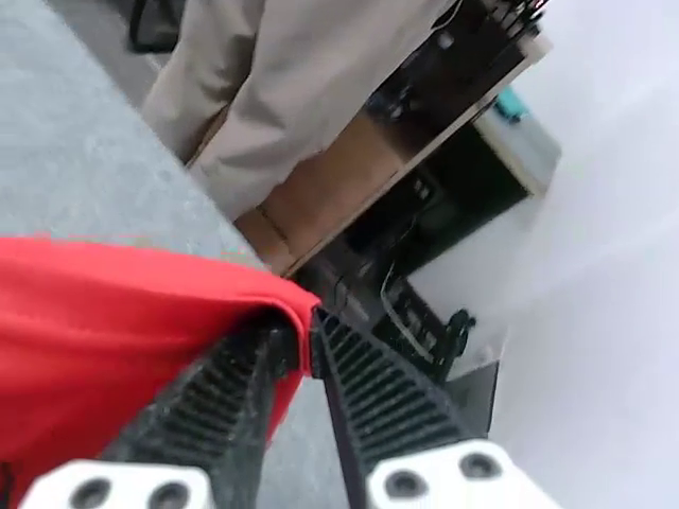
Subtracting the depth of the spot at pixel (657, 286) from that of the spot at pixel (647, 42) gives 0.30 m.
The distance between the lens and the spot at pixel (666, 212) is 1.03 m.
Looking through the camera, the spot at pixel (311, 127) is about 0.70 m away.
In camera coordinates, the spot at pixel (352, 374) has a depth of 0.10 m.
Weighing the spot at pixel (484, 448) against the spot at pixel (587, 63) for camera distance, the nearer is the spot at pixel (484, 448).
